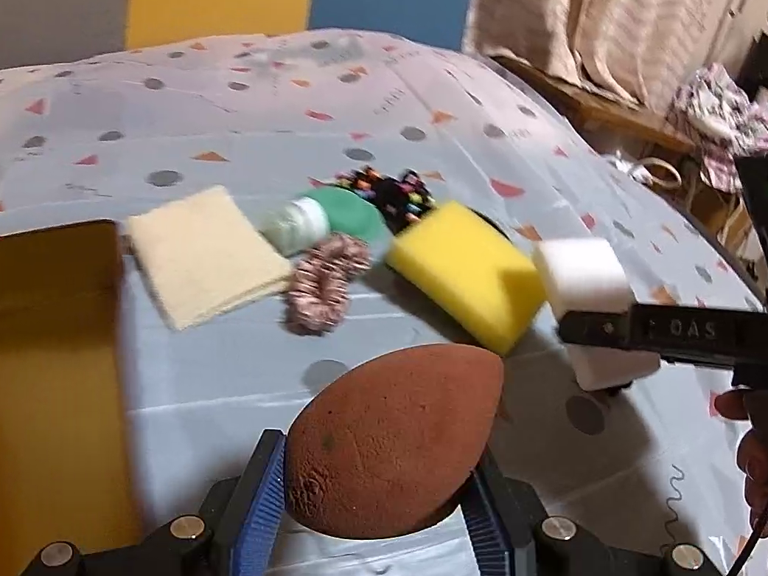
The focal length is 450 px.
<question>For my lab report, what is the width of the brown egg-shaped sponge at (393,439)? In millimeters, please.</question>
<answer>49 mm.</answer>
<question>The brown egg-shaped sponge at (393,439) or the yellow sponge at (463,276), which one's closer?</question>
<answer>The brown egg-shaped sponge.</answer>
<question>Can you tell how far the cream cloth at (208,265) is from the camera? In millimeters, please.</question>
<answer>271 mm.</answer>
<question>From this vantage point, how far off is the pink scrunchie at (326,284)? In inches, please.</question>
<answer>11.2 in.</answer>
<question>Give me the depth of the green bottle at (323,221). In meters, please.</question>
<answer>0.308 m.</answer>
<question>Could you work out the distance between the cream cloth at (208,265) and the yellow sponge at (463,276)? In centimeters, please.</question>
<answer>16.1 cm.</answer>
